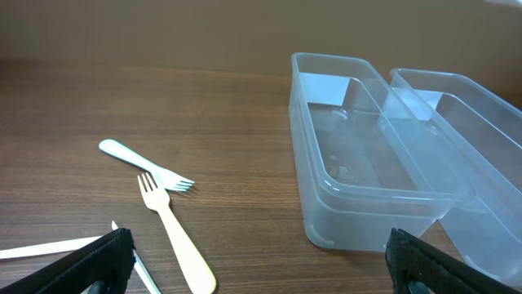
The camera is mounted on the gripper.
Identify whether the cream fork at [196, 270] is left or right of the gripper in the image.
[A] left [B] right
[A]
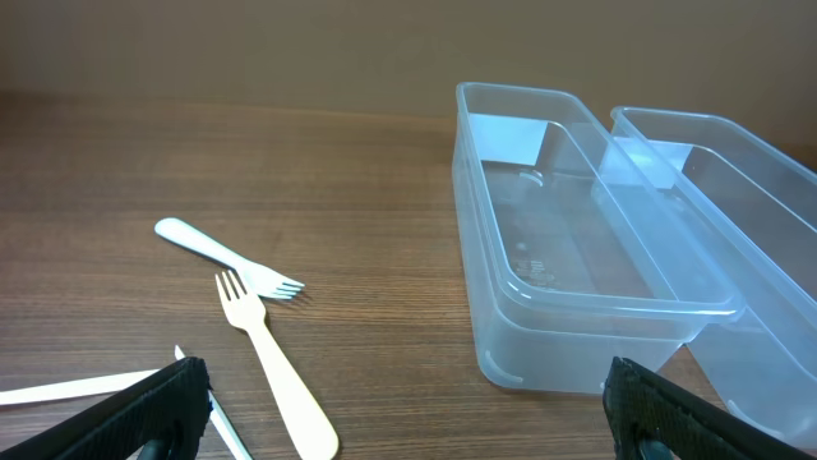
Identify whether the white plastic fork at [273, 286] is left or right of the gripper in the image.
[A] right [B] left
[B]
